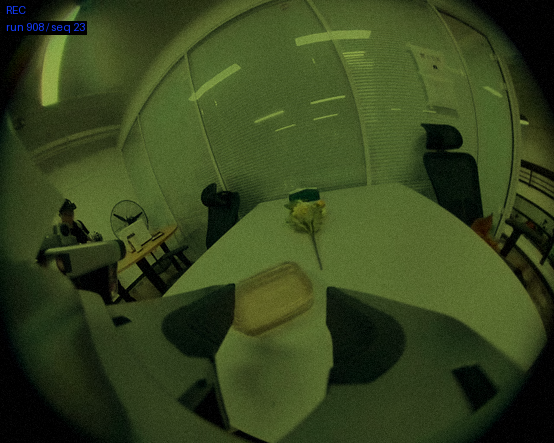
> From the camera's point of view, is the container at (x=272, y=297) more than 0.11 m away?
yes
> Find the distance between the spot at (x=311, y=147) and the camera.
approximately 0.755 m
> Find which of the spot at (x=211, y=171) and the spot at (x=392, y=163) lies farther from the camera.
the spot at (x=211, y=171)
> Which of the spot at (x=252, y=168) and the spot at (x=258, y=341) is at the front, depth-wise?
the spot at (x=258, y=341)
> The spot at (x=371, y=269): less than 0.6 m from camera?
yes
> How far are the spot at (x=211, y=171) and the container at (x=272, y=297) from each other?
approximately 1.130 m
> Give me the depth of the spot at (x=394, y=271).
approximately 0.220 m
